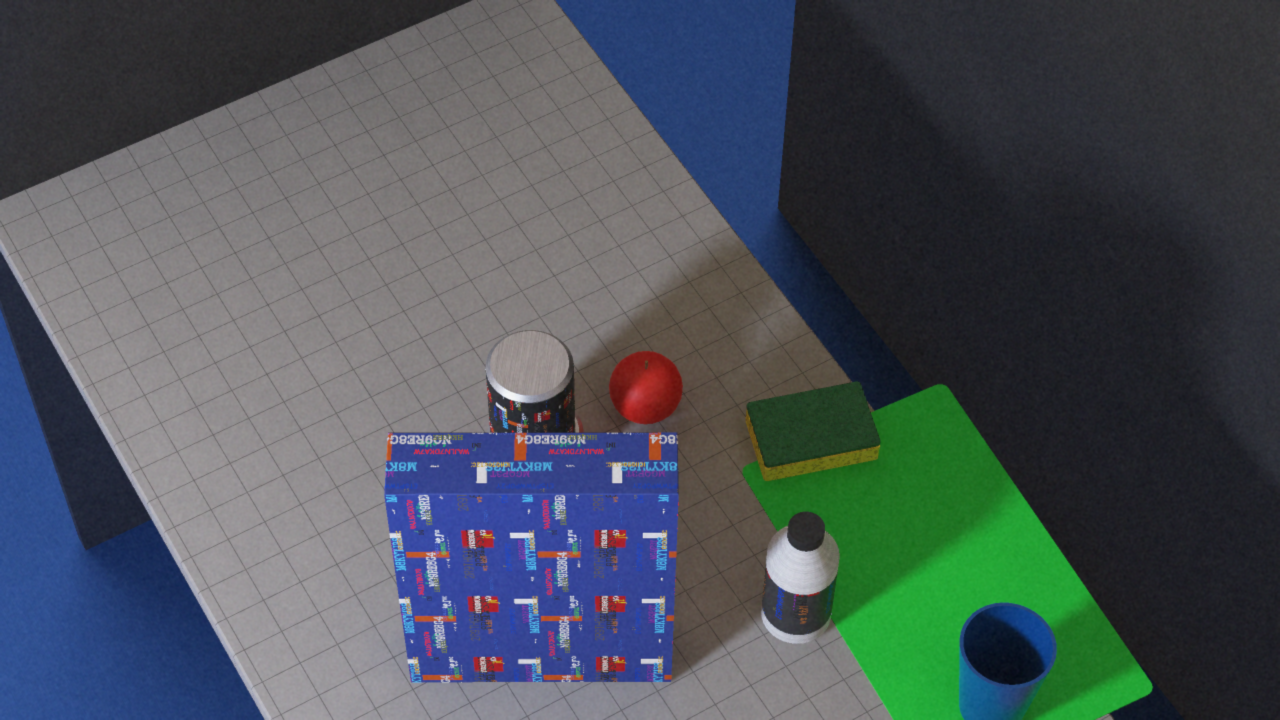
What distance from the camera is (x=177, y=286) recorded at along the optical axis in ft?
7.584

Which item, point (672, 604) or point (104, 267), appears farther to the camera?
point (104, 267)

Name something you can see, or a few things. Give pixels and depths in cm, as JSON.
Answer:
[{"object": "box", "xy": [535, 554], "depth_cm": 190.8}, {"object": "can", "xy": [530, 384], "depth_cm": 207.6}]

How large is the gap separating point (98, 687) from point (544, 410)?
3.019 ft

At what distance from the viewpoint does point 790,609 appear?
6.745ft

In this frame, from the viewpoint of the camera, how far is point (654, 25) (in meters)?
3.345

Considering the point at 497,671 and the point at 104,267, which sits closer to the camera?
the point at 497,671

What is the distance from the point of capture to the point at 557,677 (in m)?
2.073

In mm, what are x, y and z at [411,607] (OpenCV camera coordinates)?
(-181, 196, 1974)

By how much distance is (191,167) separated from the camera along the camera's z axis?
7.851ft

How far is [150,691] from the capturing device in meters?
2.769

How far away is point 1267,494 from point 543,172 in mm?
759

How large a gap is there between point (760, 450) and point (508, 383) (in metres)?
0.246

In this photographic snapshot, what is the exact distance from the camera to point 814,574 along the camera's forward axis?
2018mm

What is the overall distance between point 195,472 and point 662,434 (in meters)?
0.525

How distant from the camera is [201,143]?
2.410 meters

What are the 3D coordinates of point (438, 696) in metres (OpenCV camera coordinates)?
(-0.167, 0.279, 2.072)

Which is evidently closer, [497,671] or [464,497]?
[464,497]
